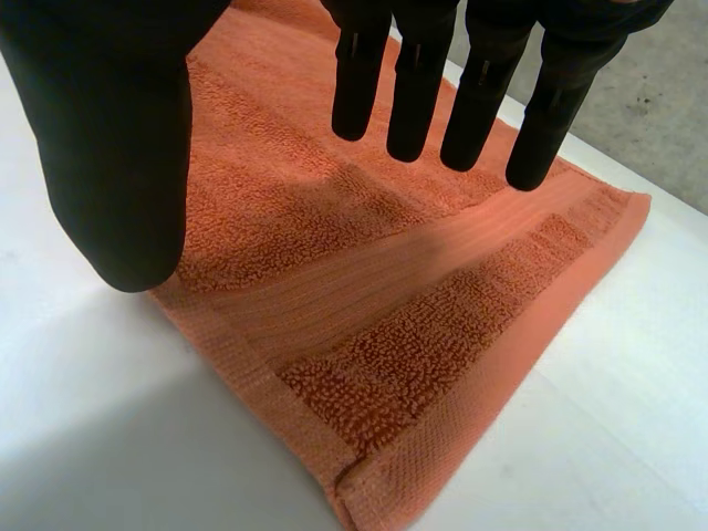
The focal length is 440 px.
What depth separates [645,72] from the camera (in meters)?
0.537

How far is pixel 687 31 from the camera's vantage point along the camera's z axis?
1.637 ft

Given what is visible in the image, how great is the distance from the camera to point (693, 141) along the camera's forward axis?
1.749ft

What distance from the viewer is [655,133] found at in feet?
1.817

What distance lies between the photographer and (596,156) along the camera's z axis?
577 millimetres

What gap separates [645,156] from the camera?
1.864 ft

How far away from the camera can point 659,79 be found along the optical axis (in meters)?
0.532

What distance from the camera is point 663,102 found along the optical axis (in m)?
0.539

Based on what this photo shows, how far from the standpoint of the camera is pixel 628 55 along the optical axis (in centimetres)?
54.1
